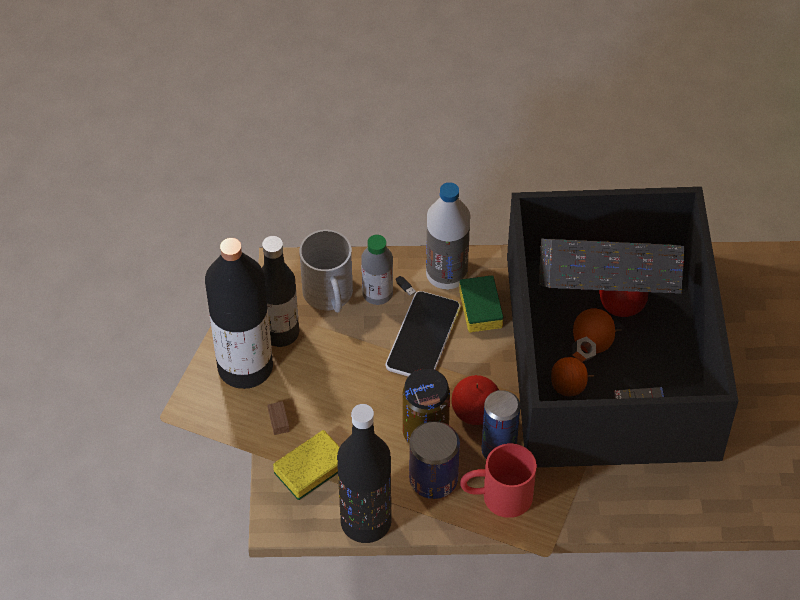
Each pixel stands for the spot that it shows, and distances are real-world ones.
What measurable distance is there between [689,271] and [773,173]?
3.813 feet

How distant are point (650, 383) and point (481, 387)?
28.1 centimetres

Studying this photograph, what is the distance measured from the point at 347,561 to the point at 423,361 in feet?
2.42

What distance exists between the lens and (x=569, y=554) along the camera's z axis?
11.857 ft

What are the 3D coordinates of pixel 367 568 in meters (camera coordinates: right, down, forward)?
(-0.061, 0.507, 3.597)

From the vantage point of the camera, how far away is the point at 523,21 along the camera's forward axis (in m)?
4.42

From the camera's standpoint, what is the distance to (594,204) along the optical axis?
300.4 cm

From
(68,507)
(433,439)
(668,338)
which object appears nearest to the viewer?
(433,439)

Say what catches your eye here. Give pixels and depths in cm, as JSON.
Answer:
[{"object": "block", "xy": [278, 418], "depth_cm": 292.6}, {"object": "phone", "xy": [423, 333], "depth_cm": 303.0}]

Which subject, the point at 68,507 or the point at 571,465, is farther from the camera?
the point at 68,507

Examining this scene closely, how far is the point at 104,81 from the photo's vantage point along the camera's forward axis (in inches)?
169.80

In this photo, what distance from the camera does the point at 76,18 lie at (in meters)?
4.43

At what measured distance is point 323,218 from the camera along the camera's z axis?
4084 mm

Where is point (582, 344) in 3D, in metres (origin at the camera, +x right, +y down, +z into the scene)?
(0.283, 0.069, 2.952)

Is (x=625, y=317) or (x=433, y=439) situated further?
(x=625, y=317)

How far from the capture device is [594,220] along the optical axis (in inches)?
119.61

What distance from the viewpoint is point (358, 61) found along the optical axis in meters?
4.35

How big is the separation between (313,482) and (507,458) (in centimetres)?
29.3
